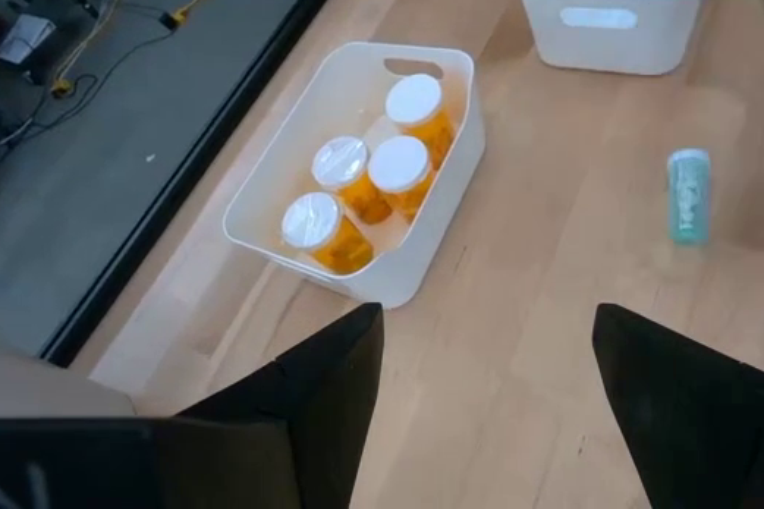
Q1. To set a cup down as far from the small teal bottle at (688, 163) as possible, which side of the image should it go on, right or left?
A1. left

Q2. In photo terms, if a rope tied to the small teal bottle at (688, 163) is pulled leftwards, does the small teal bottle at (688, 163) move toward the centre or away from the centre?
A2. toward the centre

